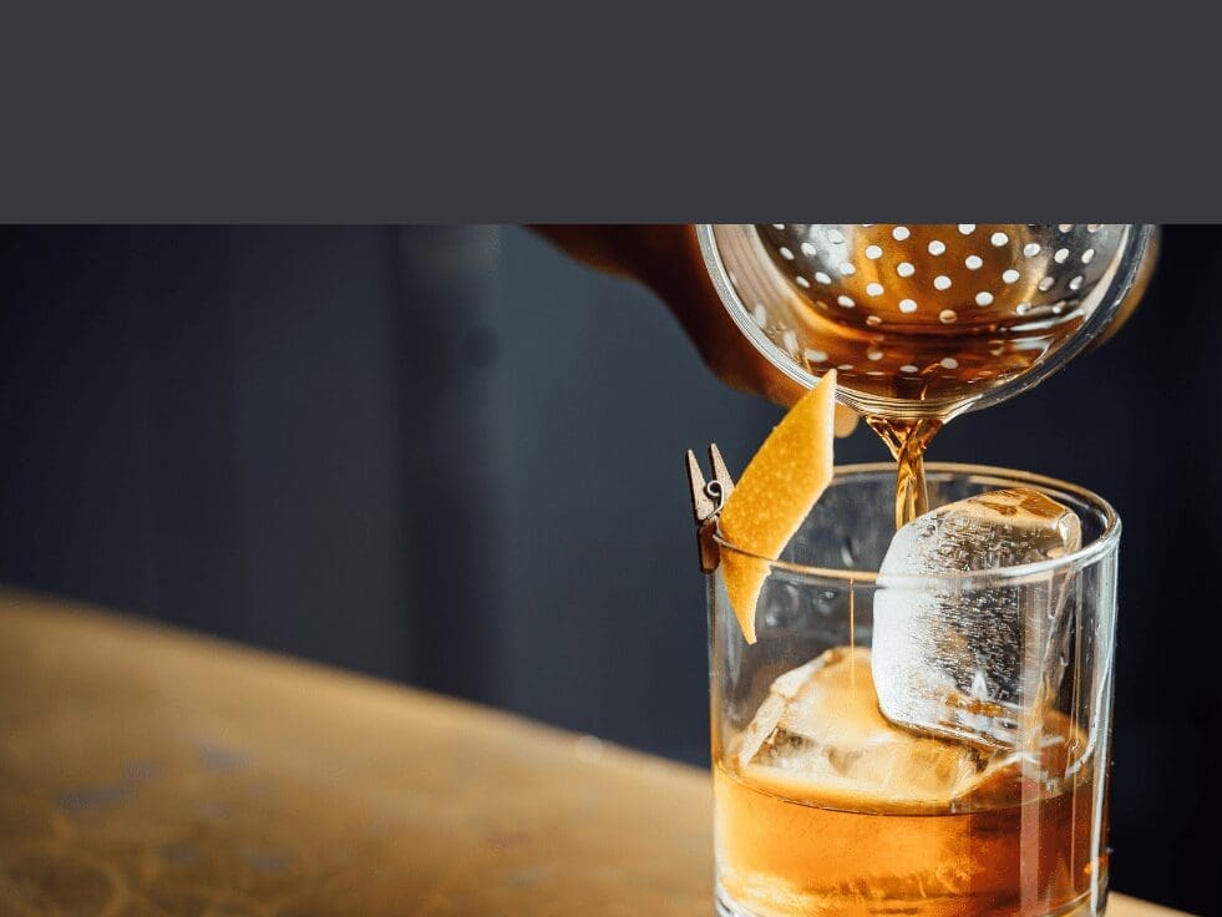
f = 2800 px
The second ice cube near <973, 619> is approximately 4cm in width.
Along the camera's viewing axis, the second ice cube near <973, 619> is 54cm out.
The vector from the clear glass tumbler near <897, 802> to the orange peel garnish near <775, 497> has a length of 7cm.
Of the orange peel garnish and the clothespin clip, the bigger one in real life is the orange peel garnish.
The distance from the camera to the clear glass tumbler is 54cm.
